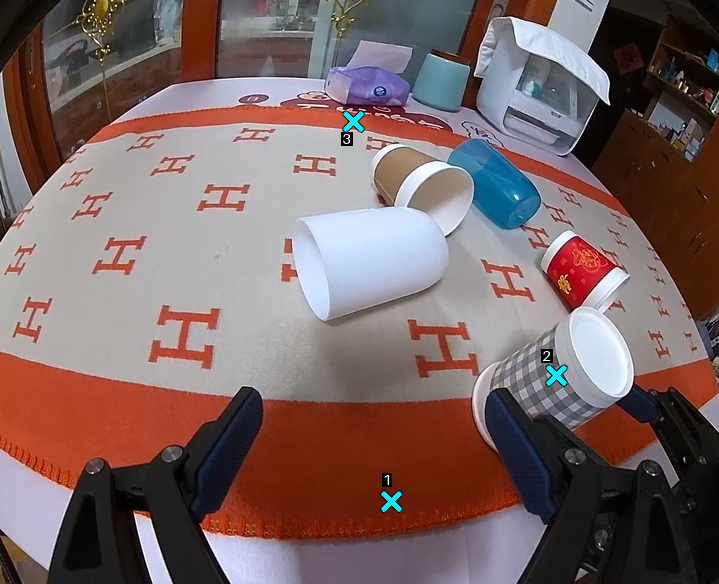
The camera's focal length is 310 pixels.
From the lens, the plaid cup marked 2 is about 0.118 m away.
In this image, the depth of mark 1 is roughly 0.135 m.
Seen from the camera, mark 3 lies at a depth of 0.424 m.
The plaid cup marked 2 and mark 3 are 0.444 m apart.
